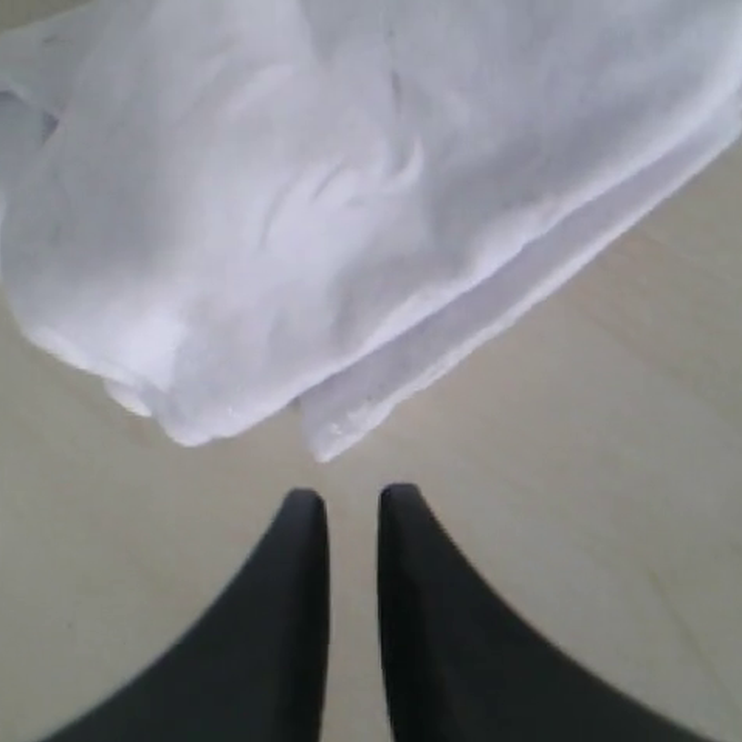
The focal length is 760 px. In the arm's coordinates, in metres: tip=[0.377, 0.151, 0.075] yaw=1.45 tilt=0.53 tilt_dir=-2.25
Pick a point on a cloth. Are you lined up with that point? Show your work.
Cloth: pixel (247, 208)
Going straight down, the gripper lands at: (486, 456)
Offset right in the image ≈ -0.059 m
Offset up in the image ≈ 0.060 m
Image right, in the arm's axes = (cos(yaw), sin(yaw)) = (cos(1.45), sin(1.45)) = (0.121, 0.993)
Image up, in the arm's axes = (-sin(yaw), cos(yaw)) = (-0.993, 0.121)
Move = offset right · image right + offset up · image up = -0.059 · (0.121, 0.993) + 0.060 · (-0.993, 0.121) = (-0.067, -0.051) m
New position = tip + move = (0.377, 0.151) + (-0.067, -0.051) = (0.310, 0.100) m
Length of the move = √((-0.067)² + (-0.051)²) = 0.084 m
Lined up (within 0.02 m)? 0.084 ≥ 0.02, so no
